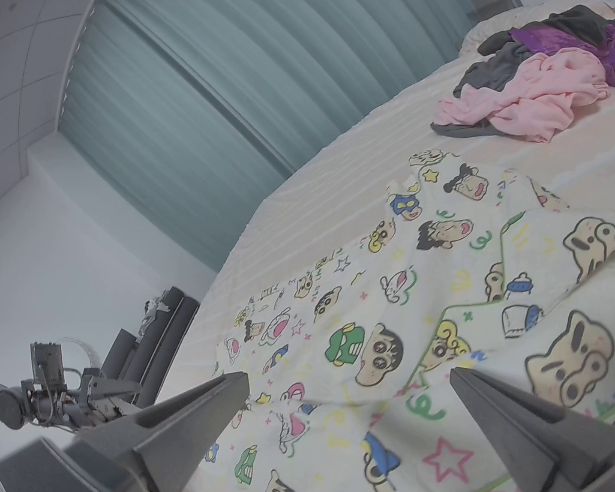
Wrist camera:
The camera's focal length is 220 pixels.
[INFO] the surface at (360, 226) z-depth: 34.1 centimetres
[INFO] farther of the surface at (389, 167) and the surface at (490, 108): The surface at (389, 167)
[INFO] est. distance the surface at (232, 136) to the surface at (431, 368): 176.5 centimetres
[INFO] viewer distance to the surface at (178, 241): 235.1 centimetres
